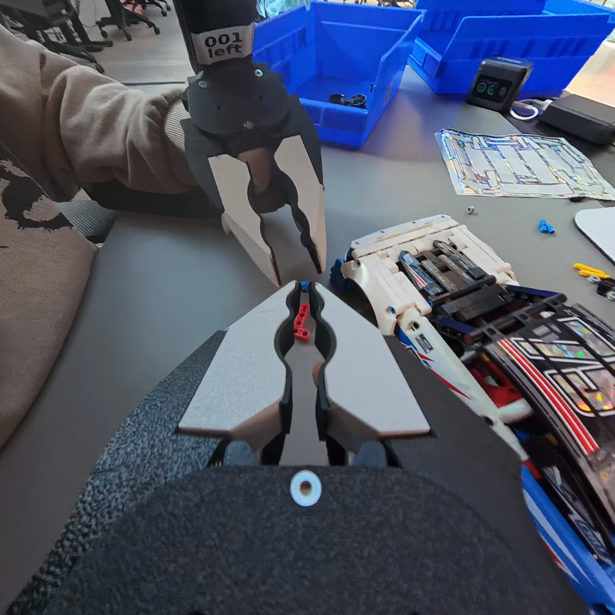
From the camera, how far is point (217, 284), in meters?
About 0.245 m.
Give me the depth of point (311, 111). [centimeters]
35.4 cm or so.
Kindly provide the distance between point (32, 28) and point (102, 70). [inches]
Estimated: 20.8 in.
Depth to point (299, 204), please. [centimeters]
I'd estimate 18.6 cm.
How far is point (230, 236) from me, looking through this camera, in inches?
It's 11.1 in away.
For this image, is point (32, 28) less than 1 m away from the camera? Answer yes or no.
No.
